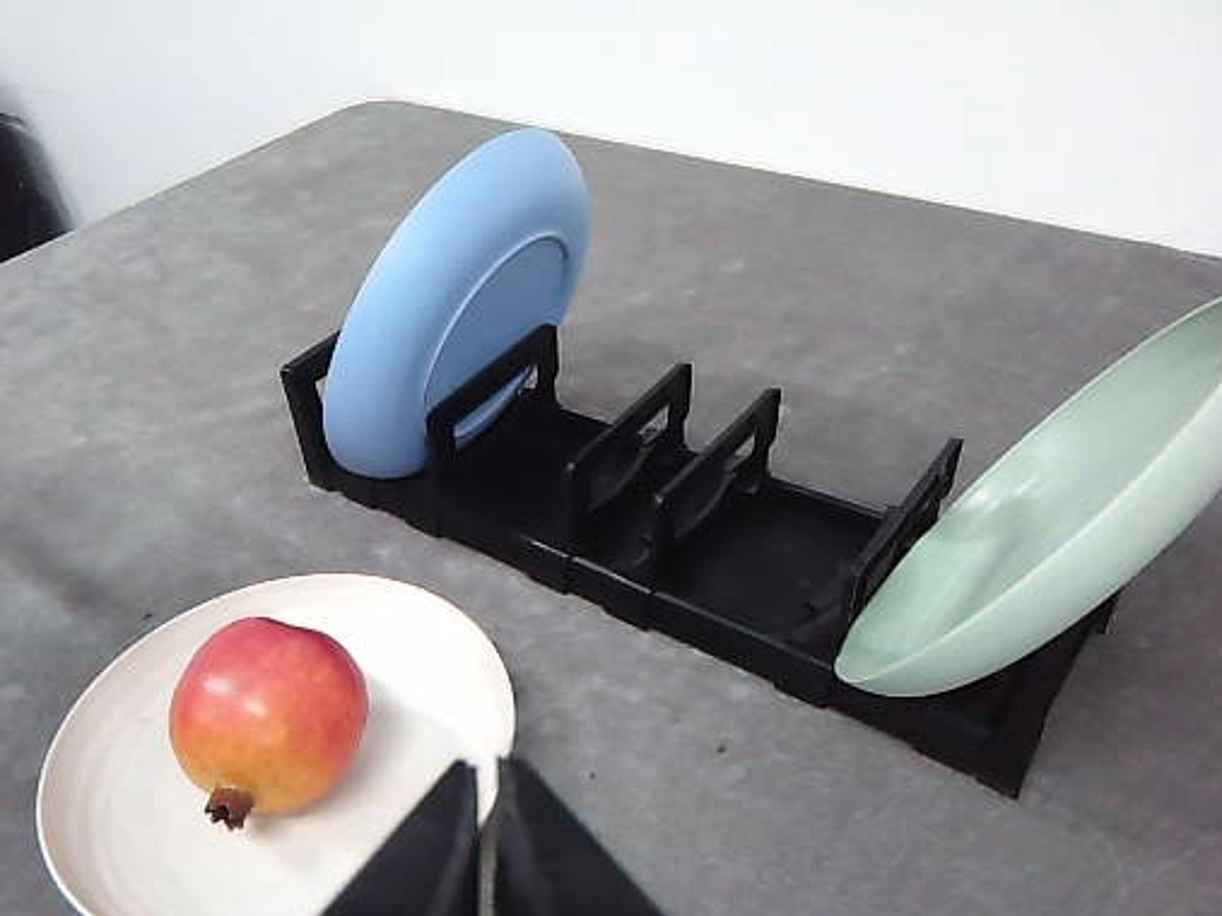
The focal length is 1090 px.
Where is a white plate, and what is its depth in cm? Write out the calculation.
Location: (186, 888)
Edge pixels: (61, 891), (474, 624)
Apparent span = sqrt((474 - 61)^2 + (891 - 624)^2) = 492 px
Actual span: about 20.2 cm
Distance = focal length * actual span / apparent span = 1090 * 20.2 / 492 = 44.8 cm
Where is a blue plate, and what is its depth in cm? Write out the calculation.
Location: (476, 271)
Edge pixels: (326, 434), (577, 166)
Apparent span = sqrt((577 - 326)^2 + (434 - 166)^2) = 367 px
Actual span: about 18.3 cm
Distance = focal length * actual span / apparent span = 1090 * 18.3 / 367 = 54.4 cm
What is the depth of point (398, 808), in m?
0.45
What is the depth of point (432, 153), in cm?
102.4
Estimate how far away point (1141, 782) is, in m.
0.43
